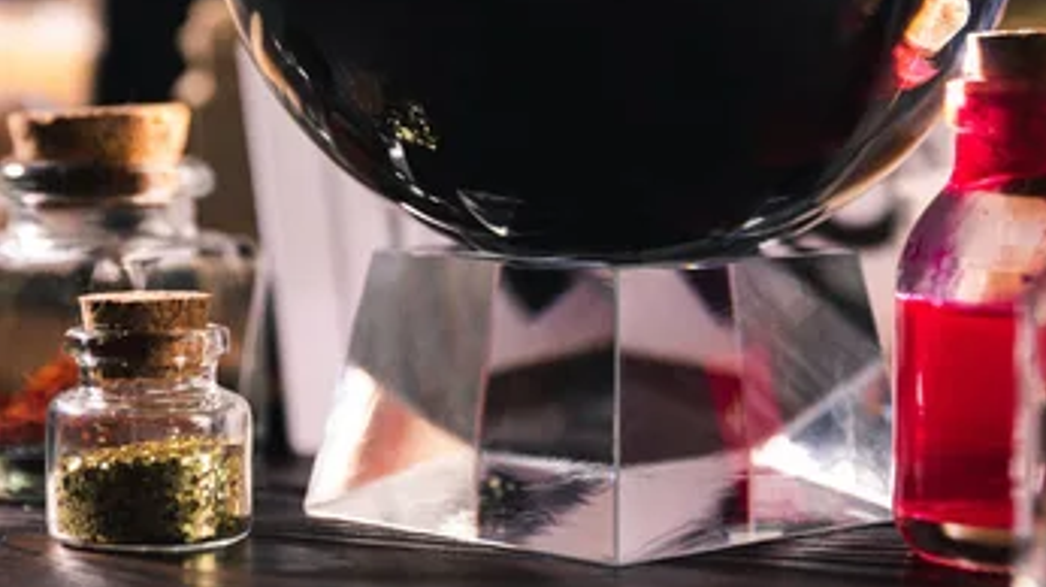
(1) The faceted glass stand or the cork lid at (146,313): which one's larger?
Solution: faceted glass stand
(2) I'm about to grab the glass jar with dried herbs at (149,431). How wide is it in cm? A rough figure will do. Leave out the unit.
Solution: 3
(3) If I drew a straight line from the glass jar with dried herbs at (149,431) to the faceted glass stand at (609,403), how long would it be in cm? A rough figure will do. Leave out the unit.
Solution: 7
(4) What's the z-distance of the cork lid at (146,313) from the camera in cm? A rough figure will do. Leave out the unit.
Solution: 47
